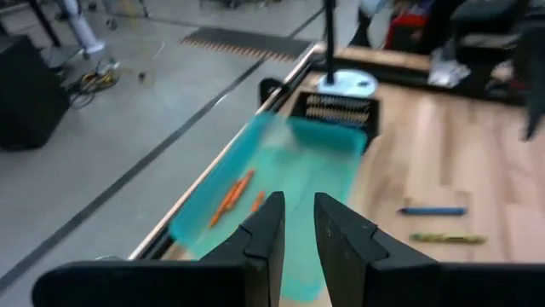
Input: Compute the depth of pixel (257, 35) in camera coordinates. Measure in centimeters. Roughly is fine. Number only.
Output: 317
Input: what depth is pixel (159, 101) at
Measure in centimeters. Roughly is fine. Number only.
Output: 226
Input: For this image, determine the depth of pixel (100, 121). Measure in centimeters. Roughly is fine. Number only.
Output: 210
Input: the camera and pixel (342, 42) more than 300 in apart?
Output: no
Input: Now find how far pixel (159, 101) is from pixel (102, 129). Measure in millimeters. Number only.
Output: 476
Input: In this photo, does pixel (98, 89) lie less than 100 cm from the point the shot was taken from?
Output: no
